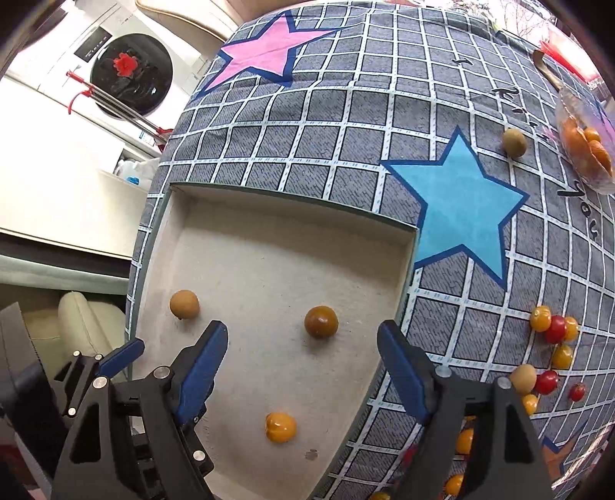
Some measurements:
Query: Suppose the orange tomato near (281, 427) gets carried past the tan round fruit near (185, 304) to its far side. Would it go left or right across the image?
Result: Left
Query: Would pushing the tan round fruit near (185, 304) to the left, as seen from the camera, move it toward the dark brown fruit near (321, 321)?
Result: No
